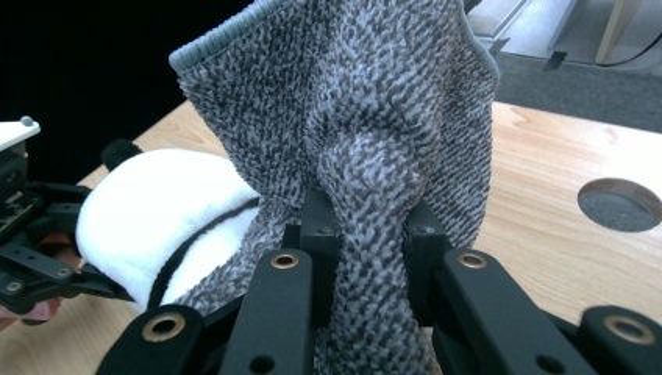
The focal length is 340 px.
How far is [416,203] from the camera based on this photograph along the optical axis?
8.5cm

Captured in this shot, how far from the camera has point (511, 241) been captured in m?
0.252

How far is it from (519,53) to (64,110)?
1.582 m

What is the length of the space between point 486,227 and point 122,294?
26.1 cm

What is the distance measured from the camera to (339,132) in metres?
0.085

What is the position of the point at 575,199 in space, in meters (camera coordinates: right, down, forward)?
(0.189, 0.009, 0.260)

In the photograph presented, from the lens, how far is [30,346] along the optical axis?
1.019 ft

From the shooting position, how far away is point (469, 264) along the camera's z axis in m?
0.072

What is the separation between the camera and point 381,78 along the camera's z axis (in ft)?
0.260

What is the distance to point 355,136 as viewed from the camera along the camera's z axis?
82 millimetres

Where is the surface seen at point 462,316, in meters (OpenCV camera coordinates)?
(0.024, 0.024, 0.062)

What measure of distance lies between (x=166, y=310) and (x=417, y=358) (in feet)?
0.175

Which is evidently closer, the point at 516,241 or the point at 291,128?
the point at 291,128

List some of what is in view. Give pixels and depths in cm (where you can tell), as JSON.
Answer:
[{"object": "bunched grey knitted cloth", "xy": [359, 100], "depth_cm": 8.1}, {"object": "plush", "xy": [156, 203]}]

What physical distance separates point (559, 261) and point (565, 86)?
4.251 feet

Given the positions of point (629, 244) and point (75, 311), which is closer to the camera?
point (629, 244)

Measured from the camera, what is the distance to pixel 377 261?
0.075 meters

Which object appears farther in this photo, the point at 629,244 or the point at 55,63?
the point at 55,63
